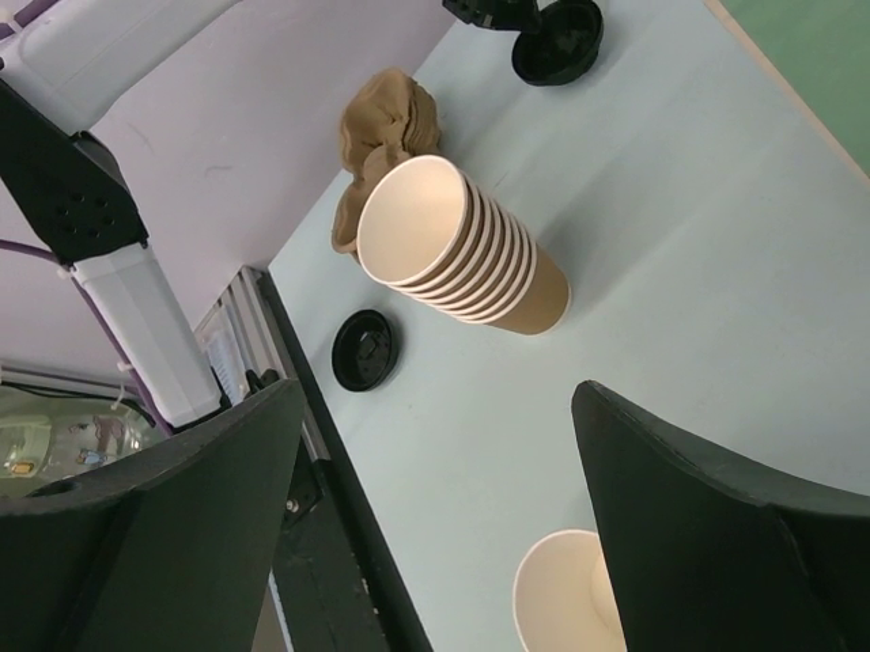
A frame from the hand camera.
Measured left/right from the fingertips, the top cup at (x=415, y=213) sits 1.7 centimetres left.
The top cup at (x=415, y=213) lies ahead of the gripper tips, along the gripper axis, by 22.3 centimetres.
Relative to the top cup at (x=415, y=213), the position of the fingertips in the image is lower.
